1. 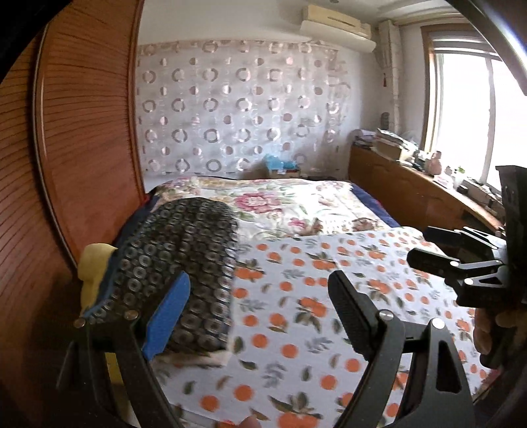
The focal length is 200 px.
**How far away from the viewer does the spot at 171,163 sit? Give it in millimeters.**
approx. 1847 millimetres

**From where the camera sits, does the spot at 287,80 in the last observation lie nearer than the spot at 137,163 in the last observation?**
no

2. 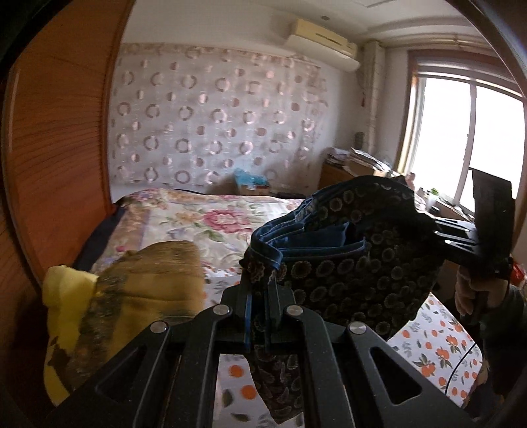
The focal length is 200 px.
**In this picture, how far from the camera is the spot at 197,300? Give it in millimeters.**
approx. 237 millimetres

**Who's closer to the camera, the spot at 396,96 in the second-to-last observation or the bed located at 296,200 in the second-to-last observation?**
the bed located at 296,200 in the second-to-last observation

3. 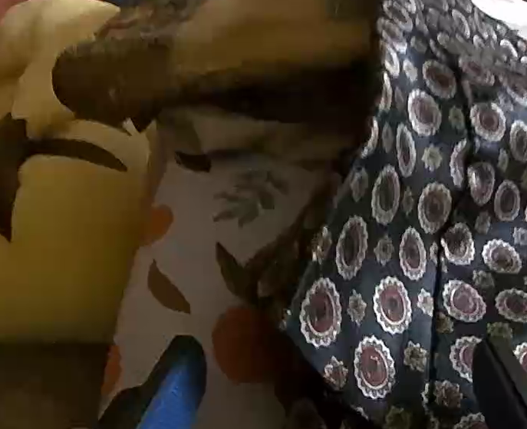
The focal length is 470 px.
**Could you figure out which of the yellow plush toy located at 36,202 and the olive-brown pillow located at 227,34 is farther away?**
the yellow plush toy

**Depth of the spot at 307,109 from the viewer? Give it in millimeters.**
approx. 187 millimetres

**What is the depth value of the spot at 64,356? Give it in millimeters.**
approx. 303 millimetres

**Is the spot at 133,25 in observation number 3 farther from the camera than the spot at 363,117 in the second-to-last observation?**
no

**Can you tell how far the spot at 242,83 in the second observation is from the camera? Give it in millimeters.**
approx. 1548 millimetres

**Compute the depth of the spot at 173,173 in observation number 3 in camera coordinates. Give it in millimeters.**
approx. 189 millimetres

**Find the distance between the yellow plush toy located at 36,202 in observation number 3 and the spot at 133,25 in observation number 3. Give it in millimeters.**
approx. 144 millimetres

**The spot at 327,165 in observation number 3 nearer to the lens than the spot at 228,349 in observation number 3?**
no

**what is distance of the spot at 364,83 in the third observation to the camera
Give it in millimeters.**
approx. 180 millimetres

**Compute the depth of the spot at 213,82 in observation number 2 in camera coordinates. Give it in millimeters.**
approx. 1477 millimetres

